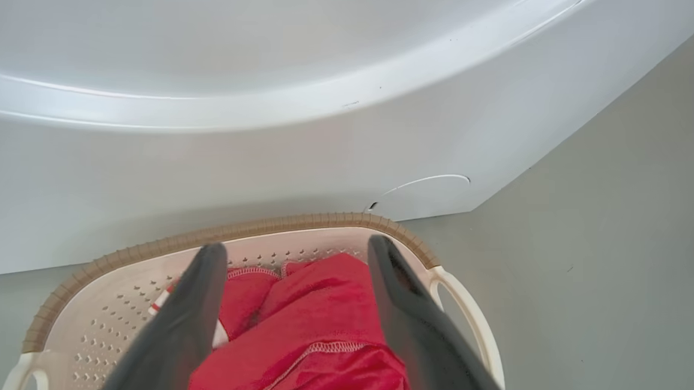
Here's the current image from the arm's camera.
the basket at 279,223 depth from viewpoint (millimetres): 253
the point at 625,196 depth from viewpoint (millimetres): 531
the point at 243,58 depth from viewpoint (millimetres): 170
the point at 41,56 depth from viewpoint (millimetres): 135
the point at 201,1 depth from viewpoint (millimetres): 138
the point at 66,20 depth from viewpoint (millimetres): 126
